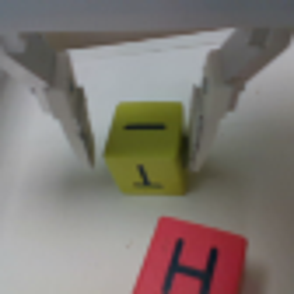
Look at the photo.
From the image, the width of the yellow block at pixel (148,148) is estimated at 3.7 centimeters.
Measured from the camera, the yellow block at pixel (148,148) is 18.3 centimeters away.
